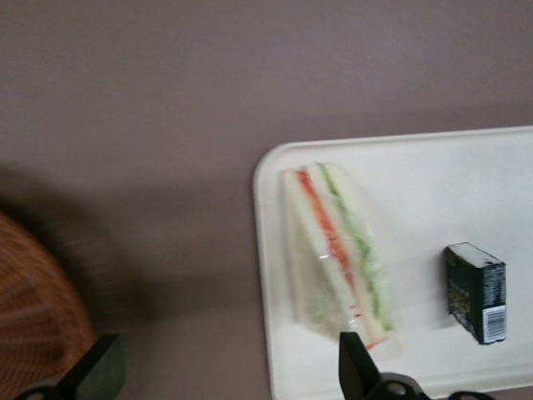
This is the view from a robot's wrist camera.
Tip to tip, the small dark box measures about 0.08 metres.
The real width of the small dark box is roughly 0.05 metres.
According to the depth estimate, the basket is 0.31 metres from the camera.
